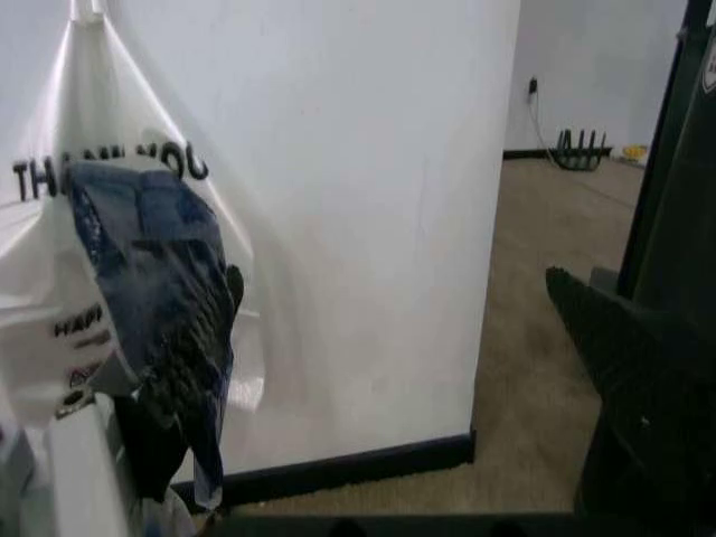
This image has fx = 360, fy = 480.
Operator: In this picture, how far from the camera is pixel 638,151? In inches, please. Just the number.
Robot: 106.1
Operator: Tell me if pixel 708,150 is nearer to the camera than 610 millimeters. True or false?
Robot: true
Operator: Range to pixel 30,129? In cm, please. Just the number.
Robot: 39.9
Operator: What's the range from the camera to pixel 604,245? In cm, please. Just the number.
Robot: 152.1
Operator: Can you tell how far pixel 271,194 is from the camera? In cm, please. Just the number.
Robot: 48.0
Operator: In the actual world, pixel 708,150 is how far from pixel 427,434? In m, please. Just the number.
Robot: 0.486
